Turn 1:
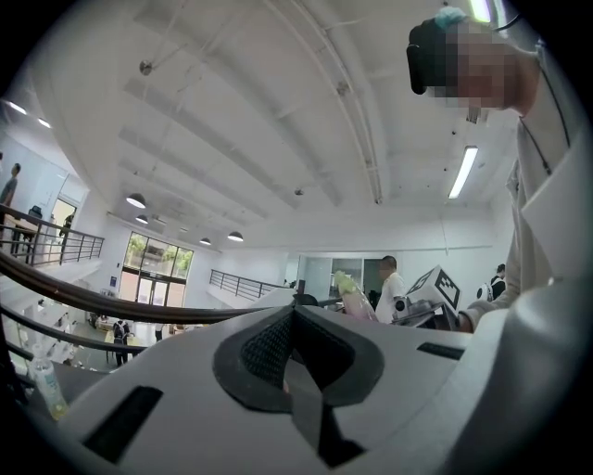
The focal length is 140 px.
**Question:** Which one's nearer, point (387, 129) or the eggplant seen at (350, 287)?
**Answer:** eggplant seen at (350, 287)

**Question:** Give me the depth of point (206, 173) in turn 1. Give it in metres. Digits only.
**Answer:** 3.52

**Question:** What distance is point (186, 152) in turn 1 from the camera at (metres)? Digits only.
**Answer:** 2.78

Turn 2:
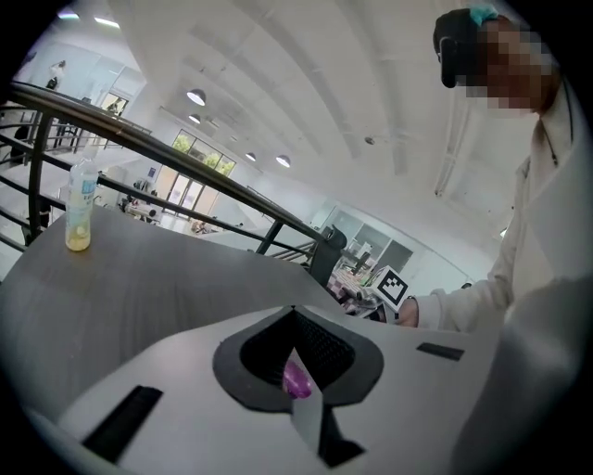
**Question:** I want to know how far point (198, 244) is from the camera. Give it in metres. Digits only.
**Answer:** 0.48

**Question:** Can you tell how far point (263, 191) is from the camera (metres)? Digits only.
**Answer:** 6.45

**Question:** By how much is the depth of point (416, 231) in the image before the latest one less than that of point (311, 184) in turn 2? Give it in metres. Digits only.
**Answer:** 2.24

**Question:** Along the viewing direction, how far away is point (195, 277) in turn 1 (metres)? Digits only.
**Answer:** 5.71

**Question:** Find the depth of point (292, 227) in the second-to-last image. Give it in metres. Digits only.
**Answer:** 4.65

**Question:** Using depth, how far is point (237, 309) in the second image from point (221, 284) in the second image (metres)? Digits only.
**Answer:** 0.10

